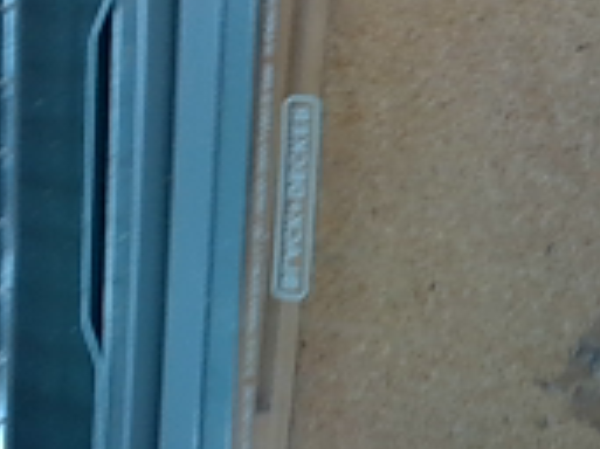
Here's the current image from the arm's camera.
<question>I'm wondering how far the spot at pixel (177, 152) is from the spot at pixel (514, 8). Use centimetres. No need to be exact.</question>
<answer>12</answer>
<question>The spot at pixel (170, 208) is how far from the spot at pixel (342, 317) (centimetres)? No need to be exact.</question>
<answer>8</answer>
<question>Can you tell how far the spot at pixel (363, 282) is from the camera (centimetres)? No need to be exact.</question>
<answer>38</answer>
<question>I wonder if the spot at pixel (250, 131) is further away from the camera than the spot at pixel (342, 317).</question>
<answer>No.</answer>
